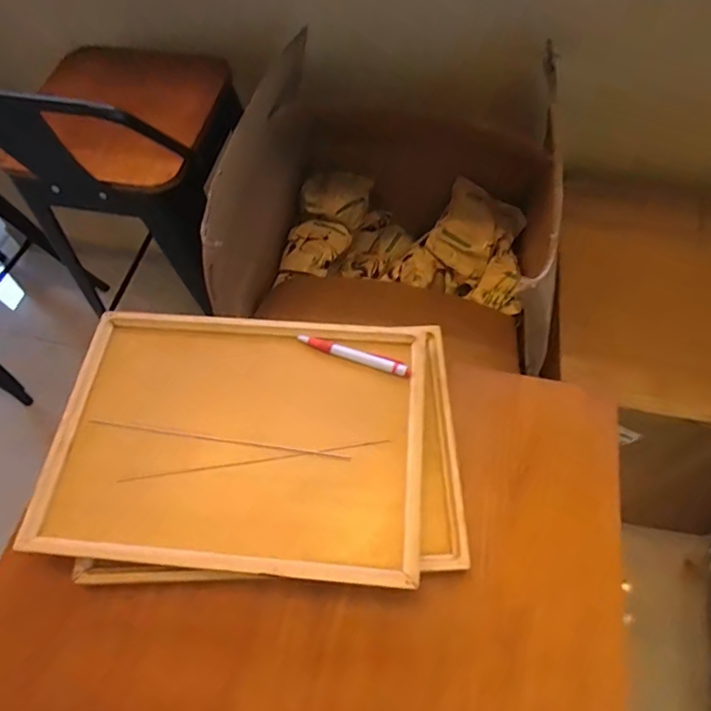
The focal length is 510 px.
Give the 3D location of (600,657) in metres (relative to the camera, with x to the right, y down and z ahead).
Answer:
(0.212, 0.261, 0.439)

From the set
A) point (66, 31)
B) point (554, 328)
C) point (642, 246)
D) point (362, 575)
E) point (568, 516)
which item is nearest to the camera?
point (362, 575)

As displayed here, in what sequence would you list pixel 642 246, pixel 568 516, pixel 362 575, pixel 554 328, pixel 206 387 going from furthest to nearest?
pixel 642 246 > pixel 554 328 > pixel 206 387 > pixel 568 516 > pixel 362 575

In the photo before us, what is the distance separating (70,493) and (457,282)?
80.6 cm

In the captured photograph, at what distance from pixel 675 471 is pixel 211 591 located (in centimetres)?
93.4

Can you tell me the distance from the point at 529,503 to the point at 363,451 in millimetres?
171

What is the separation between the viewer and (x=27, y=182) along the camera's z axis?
2.440 feet

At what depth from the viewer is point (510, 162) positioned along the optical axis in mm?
1065

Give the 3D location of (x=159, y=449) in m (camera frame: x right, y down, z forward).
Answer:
(-0.202, 0.097, 0.521)

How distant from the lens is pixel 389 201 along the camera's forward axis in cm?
109.0

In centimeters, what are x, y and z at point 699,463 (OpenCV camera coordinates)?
(65.2, 20.5, 96.2)

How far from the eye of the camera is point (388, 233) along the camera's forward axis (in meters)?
1.141

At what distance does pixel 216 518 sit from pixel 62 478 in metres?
0.151

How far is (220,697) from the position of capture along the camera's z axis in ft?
1.437

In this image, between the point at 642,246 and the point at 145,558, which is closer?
the point at 145,558

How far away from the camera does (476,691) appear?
1.448 ft

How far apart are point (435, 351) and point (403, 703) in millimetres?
335

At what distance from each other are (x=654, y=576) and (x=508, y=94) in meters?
1.135

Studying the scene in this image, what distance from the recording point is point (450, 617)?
1.532ft

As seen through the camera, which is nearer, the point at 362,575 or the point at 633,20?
the point at 362,575

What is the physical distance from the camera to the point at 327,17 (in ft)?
2.693

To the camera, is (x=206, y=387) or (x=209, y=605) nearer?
(x=209, y=605)

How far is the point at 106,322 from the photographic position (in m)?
0.568
